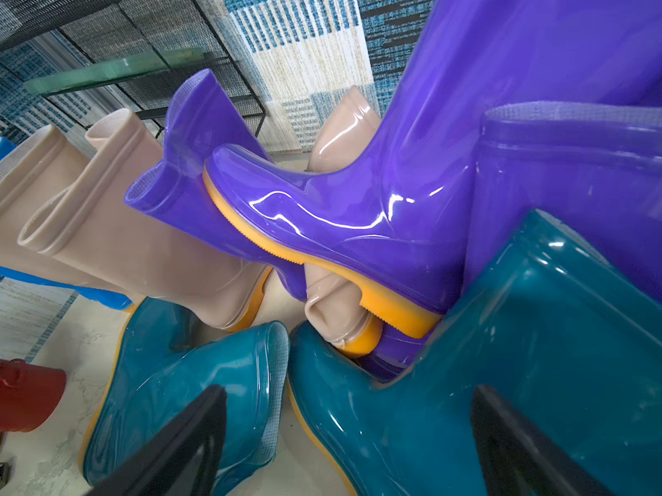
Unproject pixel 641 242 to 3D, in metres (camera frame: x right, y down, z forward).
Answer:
(0.156, -0.003, 0.129)

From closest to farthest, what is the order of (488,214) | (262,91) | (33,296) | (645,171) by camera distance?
(645,171) → (488,214) → (262,91) → (33,296)

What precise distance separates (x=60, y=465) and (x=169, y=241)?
1.316ft

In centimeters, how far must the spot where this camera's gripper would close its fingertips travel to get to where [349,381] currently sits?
18.5

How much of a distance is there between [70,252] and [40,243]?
0.060 feet

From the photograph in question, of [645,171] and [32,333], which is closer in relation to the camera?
[645,171]

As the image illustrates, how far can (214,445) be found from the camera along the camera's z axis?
0.301ft

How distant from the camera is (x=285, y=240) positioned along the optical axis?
222 millimetres

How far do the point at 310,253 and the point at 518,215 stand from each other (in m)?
0.145

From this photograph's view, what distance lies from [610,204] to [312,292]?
0.229 m

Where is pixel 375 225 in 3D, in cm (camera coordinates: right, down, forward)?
(3.4, -1.6, 20.6)

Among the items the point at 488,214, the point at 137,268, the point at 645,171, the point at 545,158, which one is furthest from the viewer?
the point at 137,268

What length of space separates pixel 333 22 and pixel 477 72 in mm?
343

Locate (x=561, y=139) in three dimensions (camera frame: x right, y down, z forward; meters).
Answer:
(0.121, -0.053, 0.138)

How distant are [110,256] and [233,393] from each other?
0.163 metres

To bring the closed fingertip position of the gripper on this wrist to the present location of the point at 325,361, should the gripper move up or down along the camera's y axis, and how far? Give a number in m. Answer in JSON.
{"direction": "down", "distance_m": 0.059}

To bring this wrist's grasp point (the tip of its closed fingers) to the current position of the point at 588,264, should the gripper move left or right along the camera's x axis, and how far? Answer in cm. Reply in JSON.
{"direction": "right", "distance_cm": 11.2}

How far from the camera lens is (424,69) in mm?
191

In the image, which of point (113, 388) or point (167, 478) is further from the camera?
point (113, 388)

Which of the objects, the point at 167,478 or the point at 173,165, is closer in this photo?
the point at 167,478

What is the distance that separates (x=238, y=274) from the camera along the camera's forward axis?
402 millimetres

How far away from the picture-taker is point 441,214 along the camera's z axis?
0.636 ft

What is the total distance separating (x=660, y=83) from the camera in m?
0.158

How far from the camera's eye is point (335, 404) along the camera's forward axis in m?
0.264

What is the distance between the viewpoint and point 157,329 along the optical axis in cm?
39.5

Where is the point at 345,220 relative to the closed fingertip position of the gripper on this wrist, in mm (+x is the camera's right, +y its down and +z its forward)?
(5, -69, 116)

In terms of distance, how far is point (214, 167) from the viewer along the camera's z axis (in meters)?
0.236
